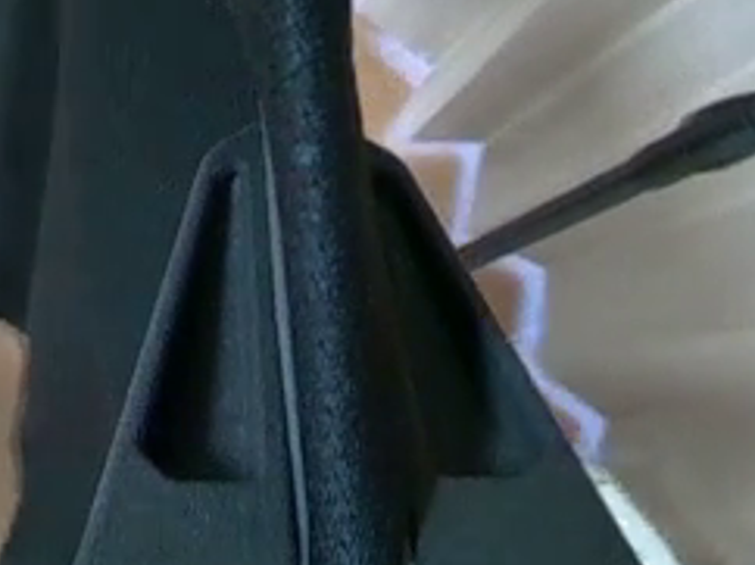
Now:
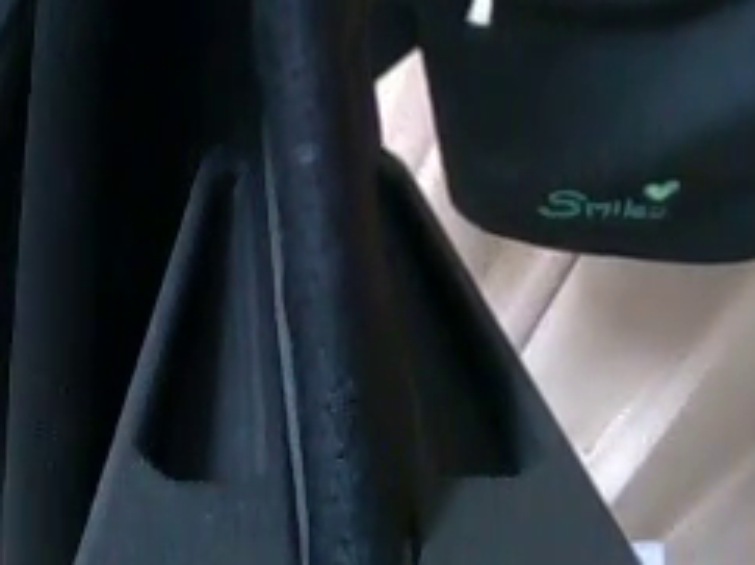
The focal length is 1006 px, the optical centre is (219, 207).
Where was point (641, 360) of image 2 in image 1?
out of view
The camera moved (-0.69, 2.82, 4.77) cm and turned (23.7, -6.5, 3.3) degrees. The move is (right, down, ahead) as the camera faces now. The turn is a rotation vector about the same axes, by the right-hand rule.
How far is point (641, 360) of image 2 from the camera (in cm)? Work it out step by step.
Match in image 1: out of view, so can't triangulate
Estimated depth ≈ 106.2 cm
